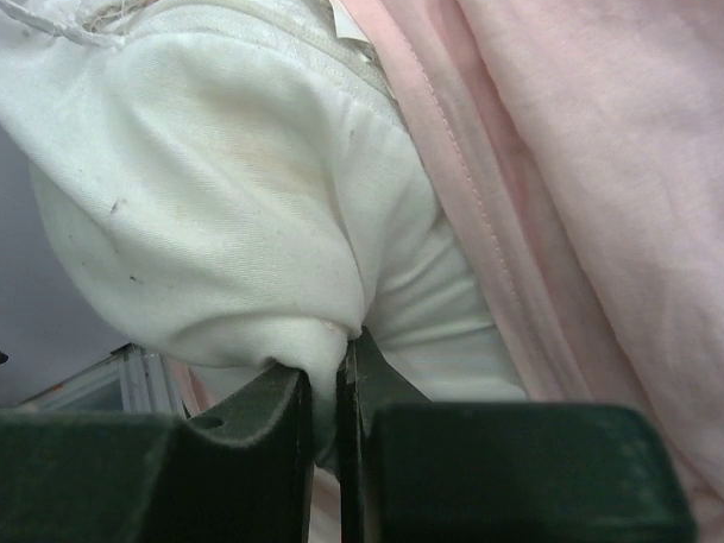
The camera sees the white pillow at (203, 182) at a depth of 103 millimetres.
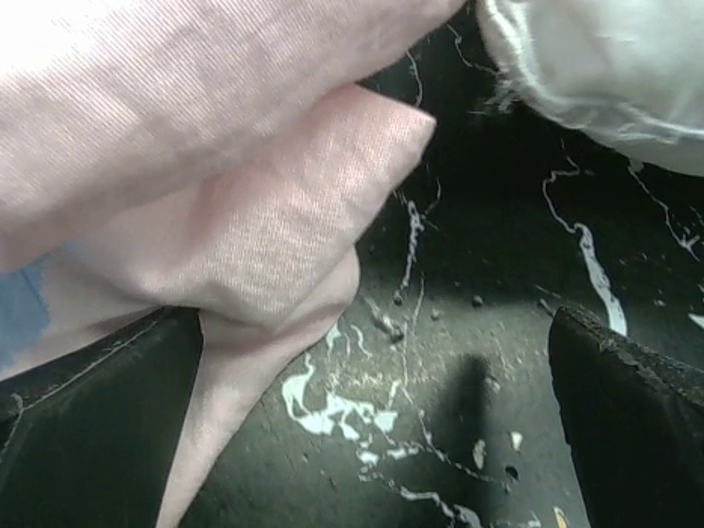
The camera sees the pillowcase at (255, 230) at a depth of 115 millimetres.
